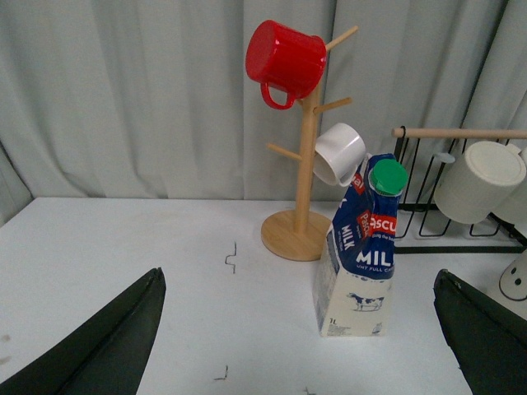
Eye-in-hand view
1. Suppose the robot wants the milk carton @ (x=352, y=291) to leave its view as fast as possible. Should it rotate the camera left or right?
left
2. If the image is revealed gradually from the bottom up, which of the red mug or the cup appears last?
the red mug
